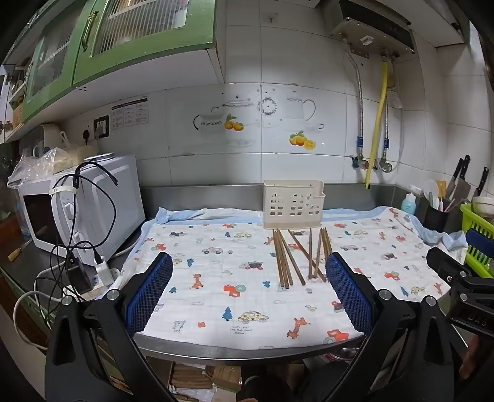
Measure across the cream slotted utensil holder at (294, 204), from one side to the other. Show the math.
Actual size ≈ 15.6 cm
Edge pixels: (294, 180), (294, 228)
Size in the image = 228 − 180 = 48 px
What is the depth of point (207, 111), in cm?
58.6
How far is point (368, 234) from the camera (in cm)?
52.4
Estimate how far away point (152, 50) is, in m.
0.25
